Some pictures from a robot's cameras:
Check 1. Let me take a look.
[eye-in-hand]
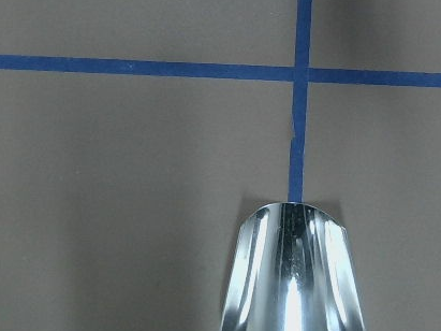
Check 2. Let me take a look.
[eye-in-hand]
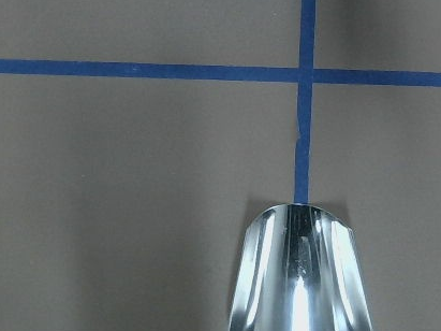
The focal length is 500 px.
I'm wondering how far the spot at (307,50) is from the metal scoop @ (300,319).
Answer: Approximately 7.1 inches.
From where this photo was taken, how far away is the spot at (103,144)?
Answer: 13.9 inches from the camera.
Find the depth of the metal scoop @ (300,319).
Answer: I'd say 12.7 inches.
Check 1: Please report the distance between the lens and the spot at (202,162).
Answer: Roughly 13.8 inches.
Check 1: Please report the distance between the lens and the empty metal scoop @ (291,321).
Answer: 12.8 inches.
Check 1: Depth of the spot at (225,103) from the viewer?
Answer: Somewhere near 13.6 inches.
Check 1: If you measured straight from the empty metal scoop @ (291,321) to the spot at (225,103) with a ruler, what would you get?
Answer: About 6.0 inches apart.
